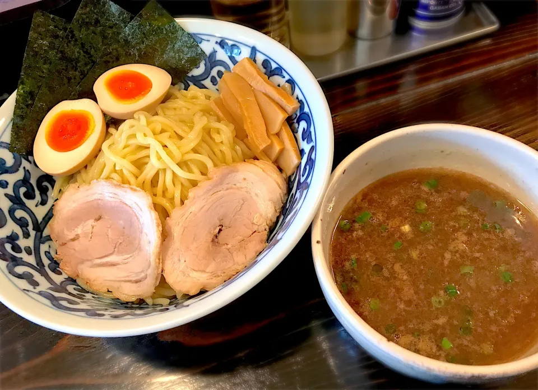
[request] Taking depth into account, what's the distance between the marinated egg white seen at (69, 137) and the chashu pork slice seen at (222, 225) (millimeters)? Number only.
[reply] 116
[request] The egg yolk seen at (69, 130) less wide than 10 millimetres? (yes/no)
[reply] no
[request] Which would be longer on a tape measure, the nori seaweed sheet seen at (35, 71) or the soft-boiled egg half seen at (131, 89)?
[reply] nori seaweed sheet
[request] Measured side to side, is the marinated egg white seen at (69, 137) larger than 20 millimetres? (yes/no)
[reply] yes
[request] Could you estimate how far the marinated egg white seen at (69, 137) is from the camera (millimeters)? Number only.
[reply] 361
